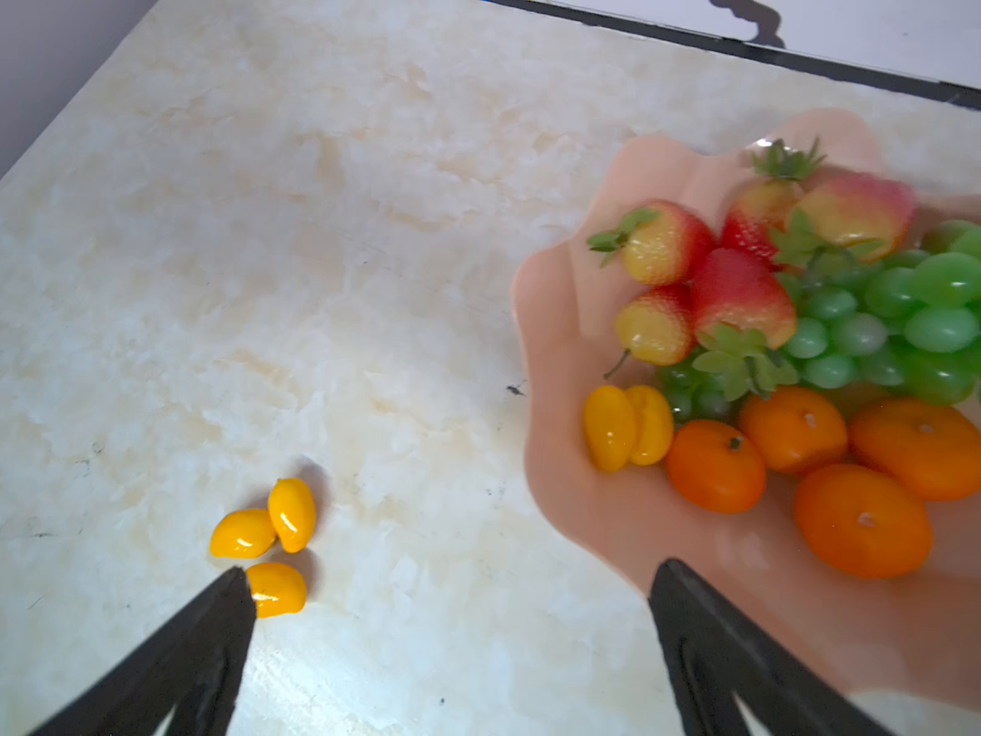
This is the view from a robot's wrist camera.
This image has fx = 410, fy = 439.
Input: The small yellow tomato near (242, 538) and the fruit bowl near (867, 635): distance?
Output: 29.7 centimeters
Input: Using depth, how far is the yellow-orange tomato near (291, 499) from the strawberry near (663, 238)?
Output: 24.6 centimeters
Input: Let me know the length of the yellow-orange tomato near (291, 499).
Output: 3.8 centimeters
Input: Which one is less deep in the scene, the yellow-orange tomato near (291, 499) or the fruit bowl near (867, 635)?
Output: The fruit bowl
